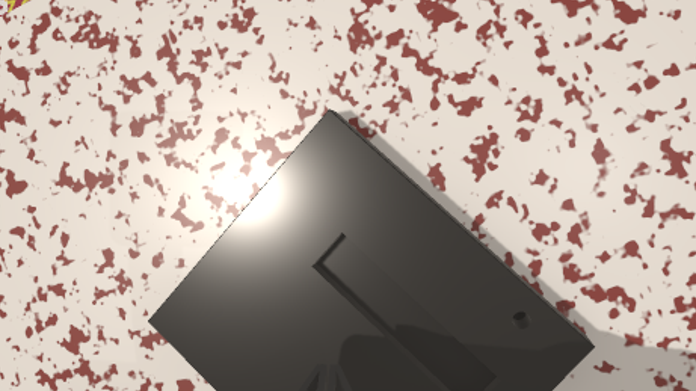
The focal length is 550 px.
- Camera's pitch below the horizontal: 78°
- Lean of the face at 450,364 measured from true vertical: 90°
